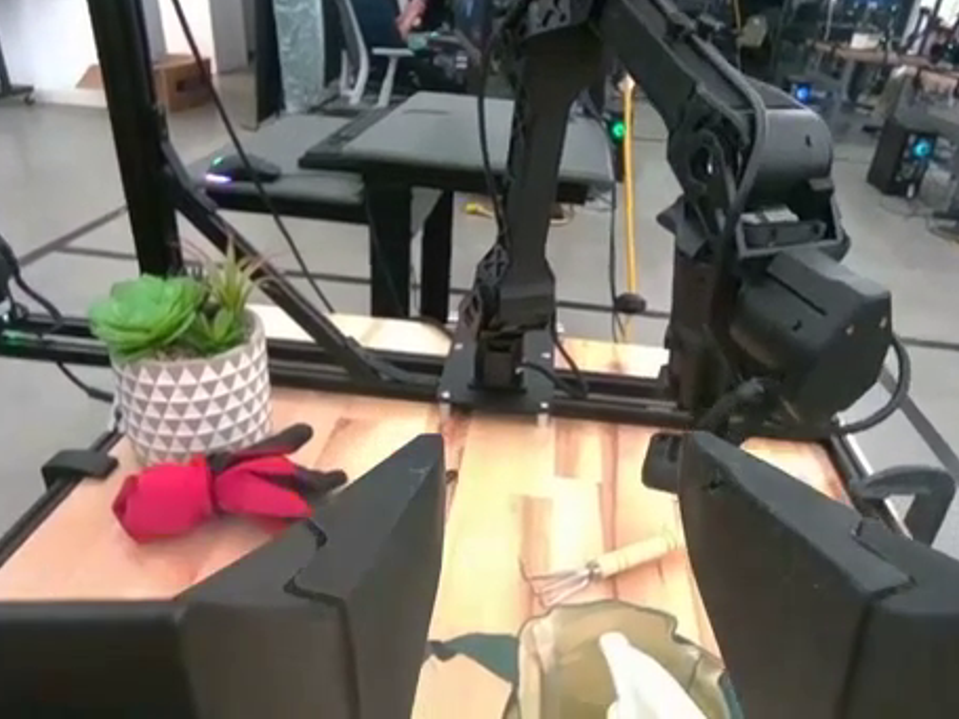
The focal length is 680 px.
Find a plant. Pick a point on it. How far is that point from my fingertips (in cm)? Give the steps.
Where the fingertips would meet: pixel (569, 460), depth ~ 10.9 cm
Plant: pixel (165, 318), depth ~ 57.2 cm
Forward = object depth - fingertip depth = 57.2 - 10.9 = 46.3 cm
Right of the fingertips ~ -29.6 cm
Down from the fingertips ~ -4.0 cm
Straight-line distance = sqrt(forward**2 + right**2 + down**2) = sqrt(46.3**2 + (-29.6)**2 + (-4.0)**2) = 55.1 cm
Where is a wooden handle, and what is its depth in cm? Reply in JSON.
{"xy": [650, 549], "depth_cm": 57.4}
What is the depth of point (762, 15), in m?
5.70
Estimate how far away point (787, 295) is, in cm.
36.0
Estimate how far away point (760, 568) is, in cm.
7.9
